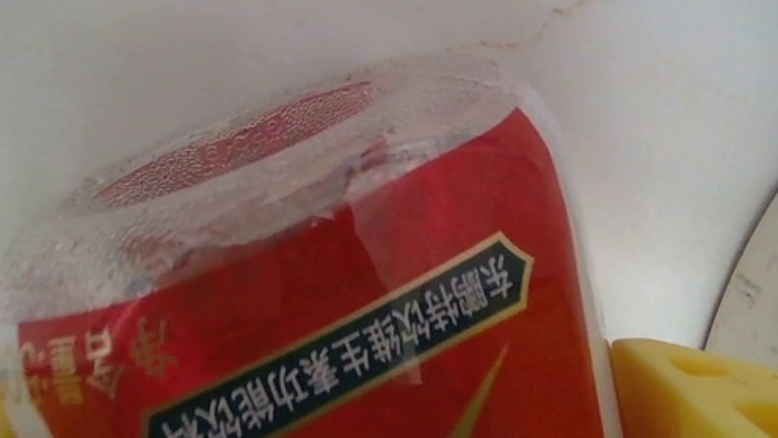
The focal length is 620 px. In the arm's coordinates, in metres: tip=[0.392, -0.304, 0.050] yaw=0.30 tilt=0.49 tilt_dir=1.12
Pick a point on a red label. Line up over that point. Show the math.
Red label: at (380, 358)
Where the gripper would land: (365, 368)
Error right in the image ≈ -0.007 m, ignoring height (the point only appears right of the landing spot because of the viewpoint)
Error up in the image ≈ 0.015 m
Image right, in the arm's axes = (cos(yaw), sin(yaw)) = (cos(0.30), sin(0.30)) = (0.955, 0.296)
Image up, in the arm's axes = (-sin(yaw), cos(yaw)) = (-0.296, 0.955)
Move = error right × image right + error up × image up = -0.007 × (0.955, 0.296) + 0.015 × (-0.296, 0.955) = (-0.011, 0.012) m
New position = tip + move = (0.392, -0.304) + (-0.011, 0.012) = (0.381, -0.292) m
Distance to move = √((-0.011)² + 0.012²) = 0.016 m
Lined up before the move (within 0.02 m)? 0.016 < 0.02, so yes
